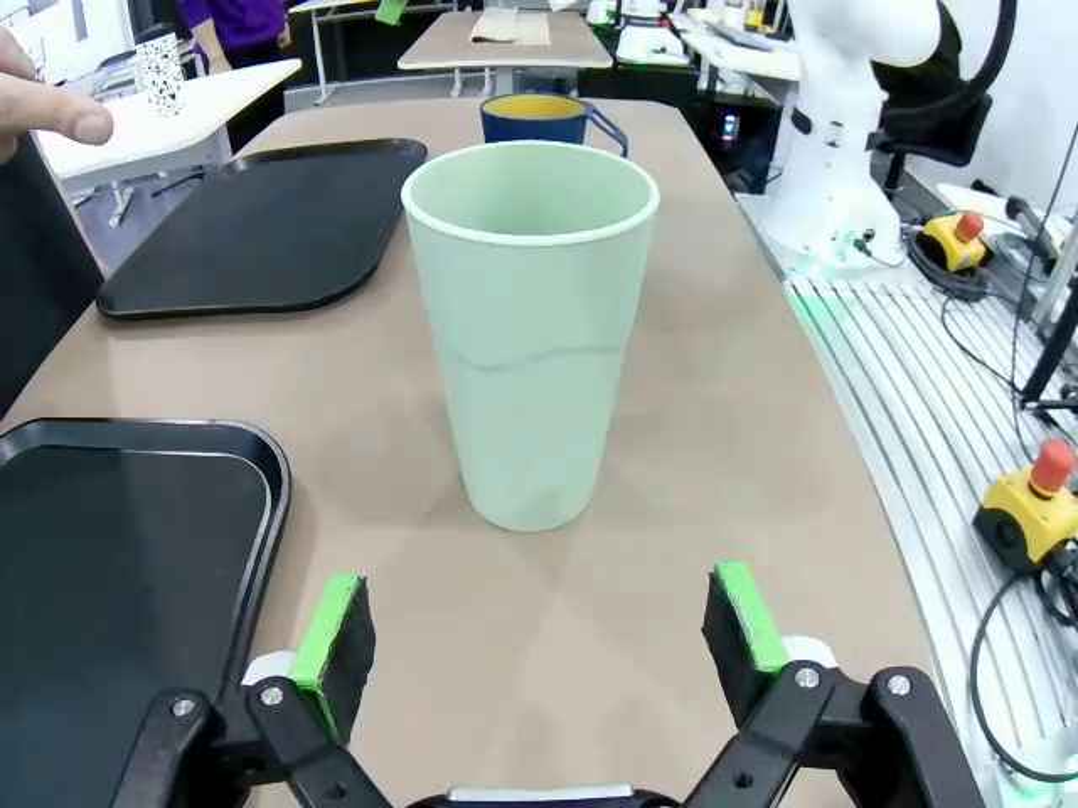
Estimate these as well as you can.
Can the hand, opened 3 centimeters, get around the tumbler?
nope
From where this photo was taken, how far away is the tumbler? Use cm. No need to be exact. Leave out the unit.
20
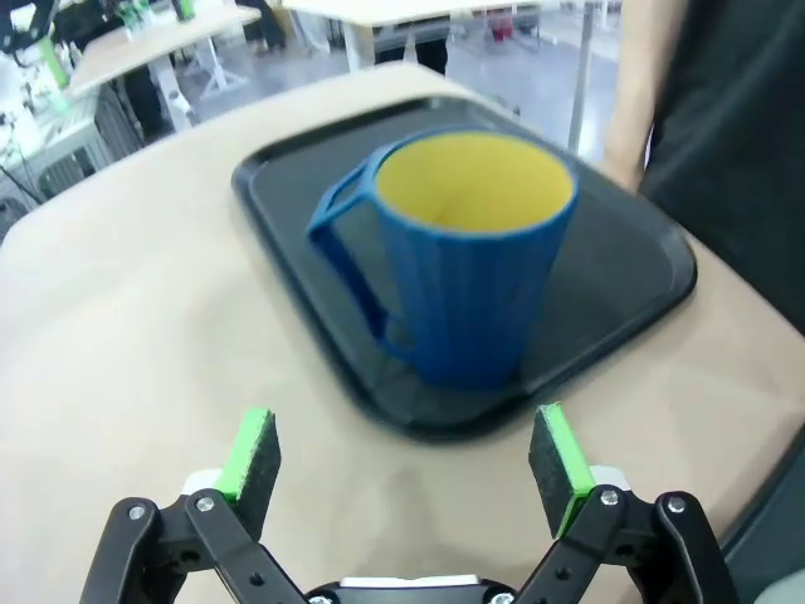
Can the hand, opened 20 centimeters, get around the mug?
yep
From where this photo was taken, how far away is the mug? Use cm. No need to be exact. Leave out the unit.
15
